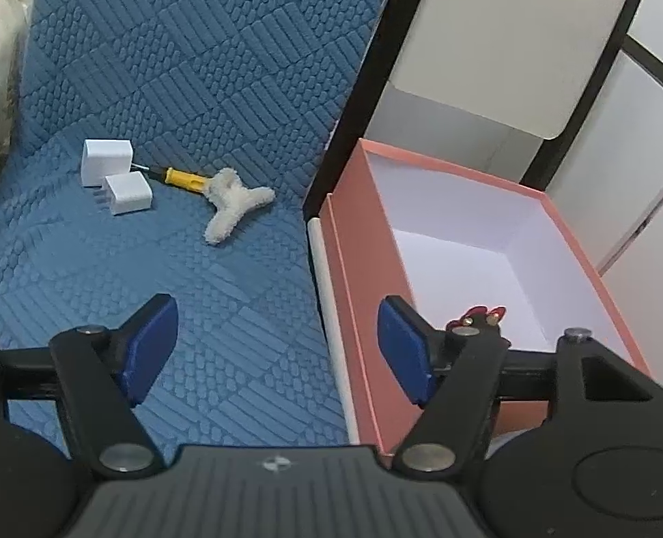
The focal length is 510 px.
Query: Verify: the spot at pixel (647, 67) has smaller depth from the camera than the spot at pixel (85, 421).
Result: no
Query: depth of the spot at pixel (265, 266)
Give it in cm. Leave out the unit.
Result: 57.6
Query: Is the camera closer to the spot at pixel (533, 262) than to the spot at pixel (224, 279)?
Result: no
